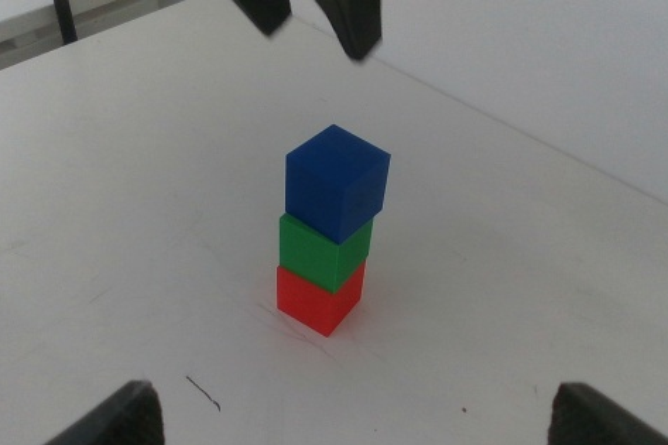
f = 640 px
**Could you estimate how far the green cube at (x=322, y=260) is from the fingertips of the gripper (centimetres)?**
33.7

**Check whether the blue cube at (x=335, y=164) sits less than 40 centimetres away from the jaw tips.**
Yep

